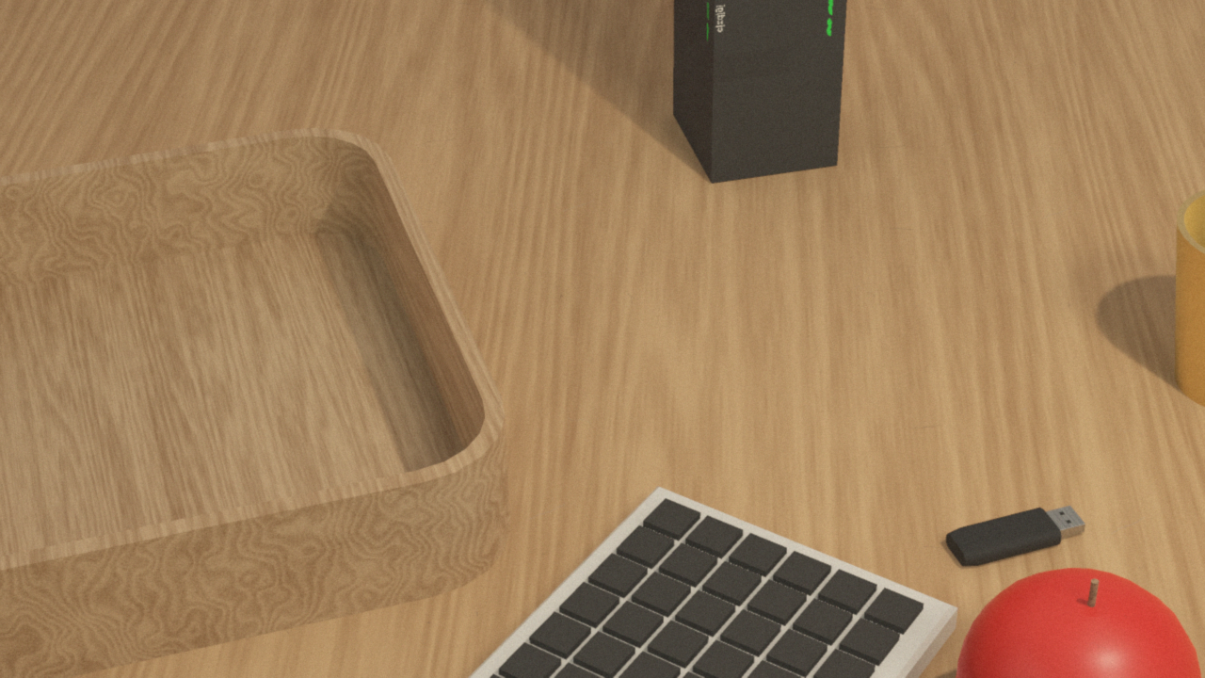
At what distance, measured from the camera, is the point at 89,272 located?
98.7 cm

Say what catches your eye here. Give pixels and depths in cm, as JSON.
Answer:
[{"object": "USB stick", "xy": [1013, 535], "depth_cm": 82.2}]

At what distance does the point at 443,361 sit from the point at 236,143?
0.552 feet

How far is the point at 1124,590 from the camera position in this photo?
2.300 ft

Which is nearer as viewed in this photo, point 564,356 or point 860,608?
point 860,608

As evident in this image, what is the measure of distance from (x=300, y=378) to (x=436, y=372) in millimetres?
60

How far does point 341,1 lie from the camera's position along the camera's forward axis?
121.5 cm

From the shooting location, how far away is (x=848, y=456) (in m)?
0.88

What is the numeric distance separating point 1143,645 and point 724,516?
191 millimetres

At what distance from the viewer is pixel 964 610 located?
79.9cm

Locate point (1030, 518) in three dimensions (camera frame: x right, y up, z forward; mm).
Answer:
(166, -70, 830)

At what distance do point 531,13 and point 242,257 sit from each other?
28.1cm

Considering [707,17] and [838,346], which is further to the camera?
[707,17]

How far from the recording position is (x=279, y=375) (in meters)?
0.92

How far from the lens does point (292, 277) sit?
0.98 metres

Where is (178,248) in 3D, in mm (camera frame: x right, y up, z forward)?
(-197, 42, 994)

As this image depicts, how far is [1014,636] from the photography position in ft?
2.27

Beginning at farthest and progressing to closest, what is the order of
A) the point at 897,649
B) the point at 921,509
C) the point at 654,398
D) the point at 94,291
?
the point at 94,291 → the point at 654,398 → the point at 921,509 → the point at 897,649
